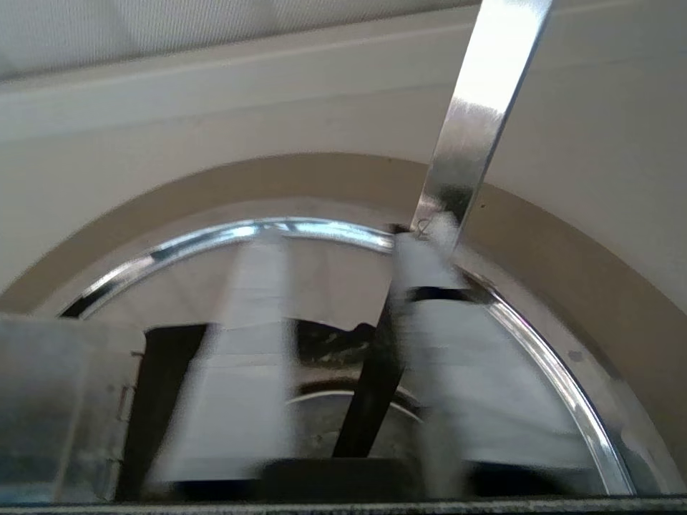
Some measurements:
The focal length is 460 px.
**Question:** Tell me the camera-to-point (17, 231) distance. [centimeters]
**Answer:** 21.1 cm

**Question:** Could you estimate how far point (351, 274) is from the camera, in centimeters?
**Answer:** 17.7 cm

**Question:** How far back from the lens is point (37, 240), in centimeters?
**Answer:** 20.7 cm

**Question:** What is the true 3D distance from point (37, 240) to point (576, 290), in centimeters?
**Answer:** 23.0 cm

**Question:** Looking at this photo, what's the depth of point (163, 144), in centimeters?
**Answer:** 22.6 cm

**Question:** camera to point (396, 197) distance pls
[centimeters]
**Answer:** 18.8 cm

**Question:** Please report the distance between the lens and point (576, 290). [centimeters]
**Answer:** 16.3 cm

